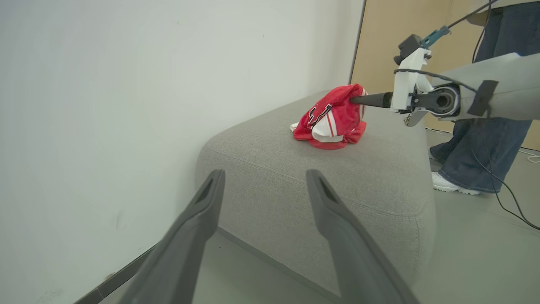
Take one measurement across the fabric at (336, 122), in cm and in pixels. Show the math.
Actual size ≈ 13.1 cm
Endpoints: (318, 100), (355, 143)
Apparent size = √((355 − 318)² + (143 − 100)²) = 57 px
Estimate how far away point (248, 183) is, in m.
0.45
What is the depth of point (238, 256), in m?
0.59
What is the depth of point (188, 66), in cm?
48.8
